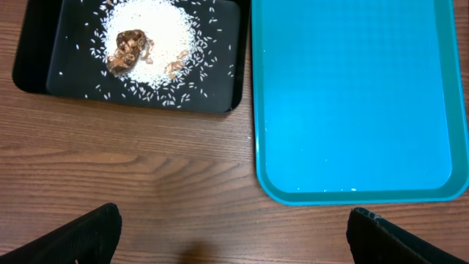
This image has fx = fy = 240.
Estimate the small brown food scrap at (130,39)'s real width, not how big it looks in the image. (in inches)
1.1 in
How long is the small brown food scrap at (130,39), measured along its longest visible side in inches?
2.5 in
